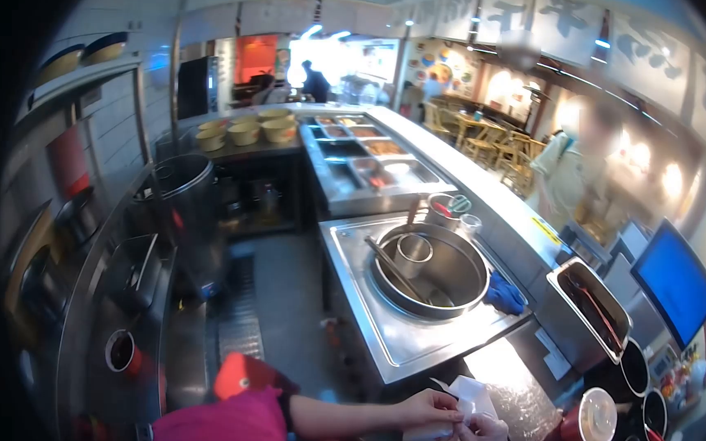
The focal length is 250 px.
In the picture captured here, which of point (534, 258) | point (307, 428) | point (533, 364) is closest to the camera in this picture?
point (307, 428)

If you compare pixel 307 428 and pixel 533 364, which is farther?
pixel 533 364

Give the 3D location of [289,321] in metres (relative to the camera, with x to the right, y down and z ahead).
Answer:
(-0.382, 0.574, 1.348)

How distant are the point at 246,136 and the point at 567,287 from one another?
198.3 centimetres

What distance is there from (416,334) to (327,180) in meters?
0.80

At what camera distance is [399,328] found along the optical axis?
65.2 cm

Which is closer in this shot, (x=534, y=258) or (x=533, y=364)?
(x=533, y=364)

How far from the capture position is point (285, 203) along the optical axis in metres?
1.89

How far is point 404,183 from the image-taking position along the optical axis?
1196 millimetres

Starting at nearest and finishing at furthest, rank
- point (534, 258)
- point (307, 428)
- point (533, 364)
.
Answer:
point (307, 428), point (533, 364), point (534, 258)

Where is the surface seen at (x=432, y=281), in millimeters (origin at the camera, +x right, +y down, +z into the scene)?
(329, 253, 993)

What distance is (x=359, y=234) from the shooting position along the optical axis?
37.30 inches

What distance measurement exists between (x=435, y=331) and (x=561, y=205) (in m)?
1.10

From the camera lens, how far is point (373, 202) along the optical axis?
1.14 m

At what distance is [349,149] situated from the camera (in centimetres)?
147.5

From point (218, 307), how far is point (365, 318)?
127.0 centimetres

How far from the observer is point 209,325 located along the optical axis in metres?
1.38

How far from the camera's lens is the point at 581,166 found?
955mm

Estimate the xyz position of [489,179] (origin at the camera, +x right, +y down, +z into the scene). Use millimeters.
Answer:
(731, -236, 1206)

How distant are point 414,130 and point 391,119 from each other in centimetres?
29.0

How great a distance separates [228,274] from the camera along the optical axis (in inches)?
61.88

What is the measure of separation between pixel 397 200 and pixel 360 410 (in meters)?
1.00
